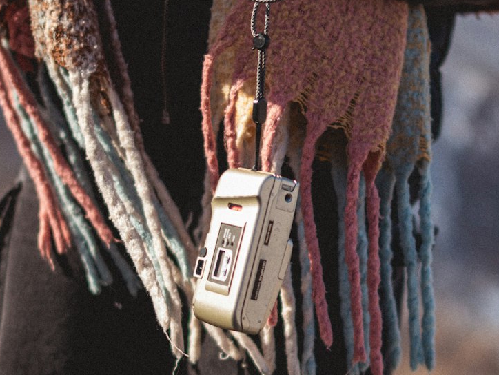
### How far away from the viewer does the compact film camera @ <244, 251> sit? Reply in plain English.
In this image, the depth of the compact film camera @ <244, 251> is roughly 969 millimetres.

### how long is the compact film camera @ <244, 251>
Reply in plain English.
Tip to tip, the compact film camera @ <244, 251> measures about 114 millimetres.

